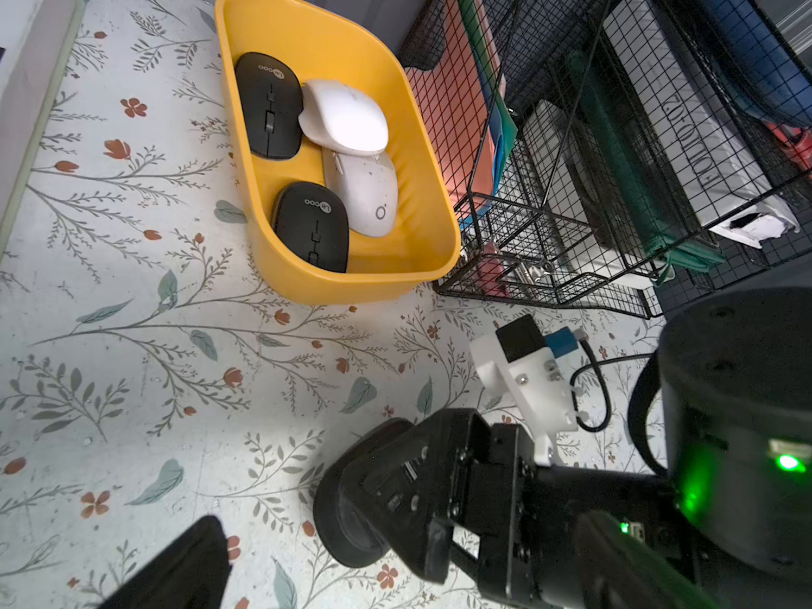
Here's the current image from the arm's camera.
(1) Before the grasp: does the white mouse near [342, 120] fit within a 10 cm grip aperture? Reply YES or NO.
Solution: YES.
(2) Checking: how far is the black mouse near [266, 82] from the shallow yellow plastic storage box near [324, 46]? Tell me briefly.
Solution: 7.7 cm or so.
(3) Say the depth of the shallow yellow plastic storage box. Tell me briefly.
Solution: 33.3 cm or so.
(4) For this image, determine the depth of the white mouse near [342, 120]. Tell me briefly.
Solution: 27.9 cm, roughly.
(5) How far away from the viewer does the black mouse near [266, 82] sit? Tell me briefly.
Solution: Looks like 29.4 cm.
